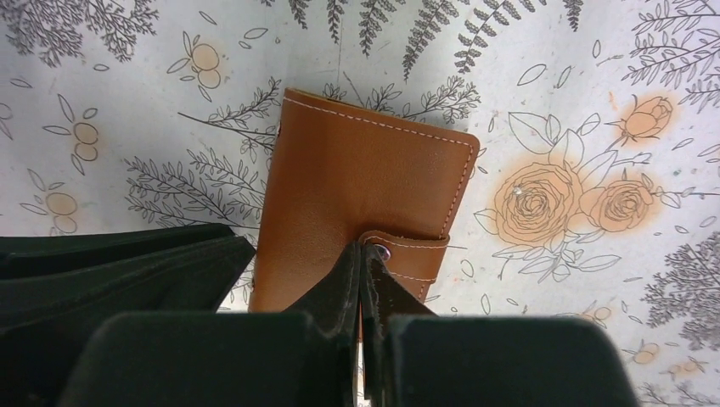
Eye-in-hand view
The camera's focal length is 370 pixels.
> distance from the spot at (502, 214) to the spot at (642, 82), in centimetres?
about 7.7cm
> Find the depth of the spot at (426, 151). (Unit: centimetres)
about 13.8cm
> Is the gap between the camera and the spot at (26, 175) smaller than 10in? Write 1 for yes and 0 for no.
1
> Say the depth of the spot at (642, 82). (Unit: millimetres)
about 148mm
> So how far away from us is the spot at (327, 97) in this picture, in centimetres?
about 14.7cm
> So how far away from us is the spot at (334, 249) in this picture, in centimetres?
about 15.5cm
